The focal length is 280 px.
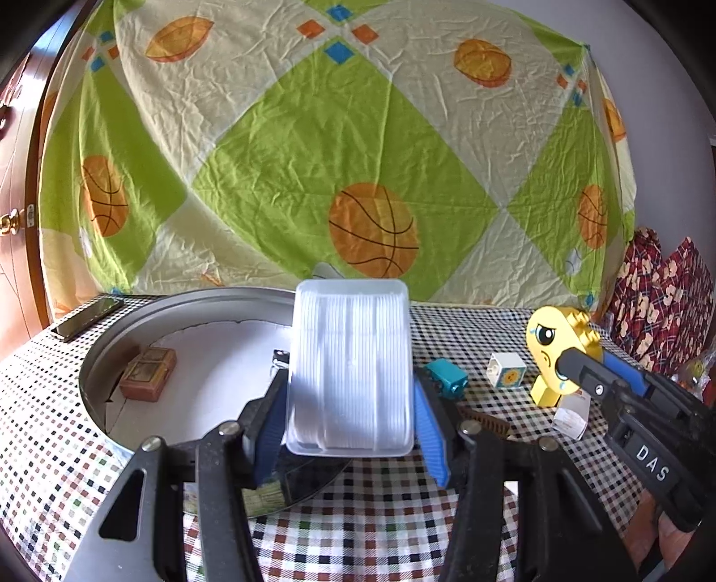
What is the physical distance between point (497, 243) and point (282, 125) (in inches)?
16.94

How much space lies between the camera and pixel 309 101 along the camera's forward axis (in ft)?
1.07

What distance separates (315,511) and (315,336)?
12.4cm

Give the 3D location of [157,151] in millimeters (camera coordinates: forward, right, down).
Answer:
(328, -333, -266)

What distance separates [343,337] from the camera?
0.12 metres

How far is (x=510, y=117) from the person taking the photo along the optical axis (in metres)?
0.36

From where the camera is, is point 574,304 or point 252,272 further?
point 574,304

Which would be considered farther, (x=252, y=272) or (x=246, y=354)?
(x=252, y=272)

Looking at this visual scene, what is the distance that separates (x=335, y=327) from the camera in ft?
0.38

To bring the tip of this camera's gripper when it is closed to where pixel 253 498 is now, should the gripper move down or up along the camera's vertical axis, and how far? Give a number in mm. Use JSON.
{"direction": "down", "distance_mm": 74}

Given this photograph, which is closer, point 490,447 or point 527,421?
point 490,447

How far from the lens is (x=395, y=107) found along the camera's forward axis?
34.4cm

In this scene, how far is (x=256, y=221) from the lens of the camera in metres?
0.41

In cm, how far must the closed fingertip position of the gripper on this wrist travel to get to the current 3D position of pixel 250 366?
18.6

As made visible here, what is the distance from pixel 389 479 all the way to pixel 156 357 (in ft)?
0.83

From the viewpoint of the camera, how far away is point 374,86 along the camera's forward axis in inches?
12.83

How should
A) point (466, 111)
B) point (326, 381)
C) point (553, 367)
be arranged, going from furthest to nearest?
point (466, 111) → point (553, 367) → point (326, 381)

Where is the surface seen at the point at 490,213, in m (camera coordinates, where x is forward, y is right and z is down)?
(0.433, 0.256, -0.169)

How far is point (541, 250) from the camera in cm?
46.8

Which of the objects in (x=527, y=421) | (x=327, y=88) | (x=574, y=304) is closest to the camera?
(x=527, y=421)

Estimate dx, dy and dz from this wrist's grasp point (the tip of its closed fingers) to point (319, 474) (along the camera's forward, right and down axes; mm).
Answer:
(19, -19, 72)

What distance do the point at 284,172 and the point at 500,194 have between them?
1.247ft

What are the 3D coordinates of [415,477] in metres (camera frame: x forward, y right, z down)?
(0.173, 0.049, 0.129)

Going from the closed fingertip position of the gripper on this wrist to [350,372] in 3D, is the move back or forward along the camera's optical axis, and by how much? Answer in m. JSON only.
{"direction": "back", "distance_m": 0.021}

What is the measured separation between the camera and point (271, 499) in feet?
0.42

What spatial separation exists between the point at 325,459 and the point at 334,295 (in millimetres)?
104

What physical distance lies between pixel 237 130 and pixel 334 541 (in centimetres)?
49.1
